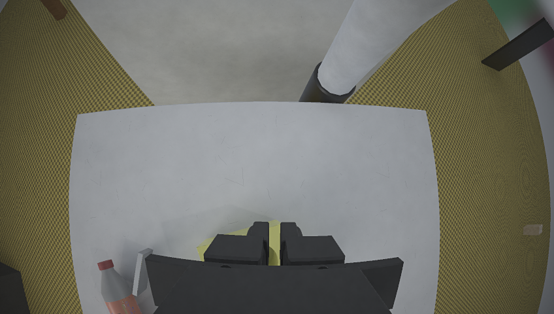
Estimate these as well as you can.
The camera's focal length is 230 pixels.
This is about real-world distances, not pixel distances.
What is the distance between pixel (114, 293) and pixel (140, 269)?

Approximately 72 millimetres.

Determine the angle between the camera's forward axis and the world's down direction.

Approximately 13°.

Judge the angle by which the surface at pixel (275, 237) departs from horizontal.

Approximately 0°.

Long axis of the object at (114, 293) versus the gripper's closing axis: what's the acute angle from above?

Approximately 70°.

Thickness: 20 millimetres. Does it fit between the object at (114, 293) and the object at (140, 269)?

No.

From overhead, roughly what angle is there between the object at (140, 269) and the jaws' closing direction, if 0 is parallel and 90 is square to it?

Approximately 77°.

